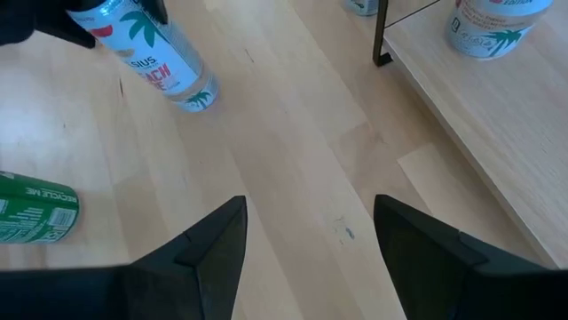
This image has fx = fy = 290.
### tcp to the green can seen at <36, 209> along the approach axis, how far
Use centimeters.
Around 14.4 cm forward.

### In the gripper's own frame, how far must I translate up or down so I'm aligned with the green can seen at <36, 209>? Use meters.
The gripper should go 0.083 m down.

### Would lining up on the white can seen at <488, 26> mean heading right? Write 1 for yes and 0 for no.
1

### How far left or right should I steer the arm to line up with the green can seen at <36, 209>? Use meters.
That's 0.247 m left.

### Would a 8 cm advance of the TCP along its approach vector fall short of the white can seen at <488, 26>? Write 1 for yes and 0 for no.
1

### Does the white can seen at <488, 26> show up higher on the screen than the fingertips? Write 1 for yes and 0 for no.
1.

